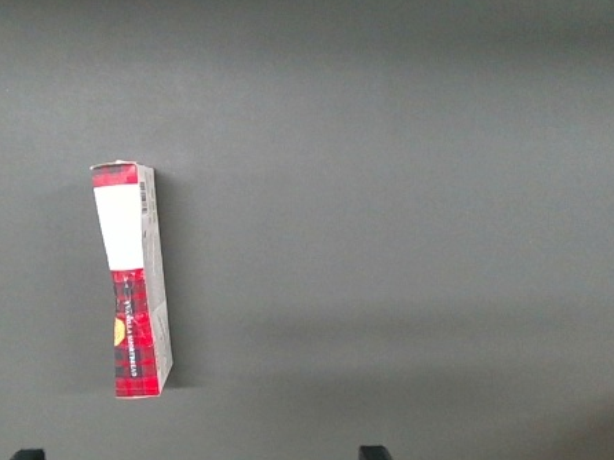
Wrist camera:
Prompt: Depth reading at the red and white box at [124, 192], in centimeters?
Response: Approx. 44.4 centimetres.

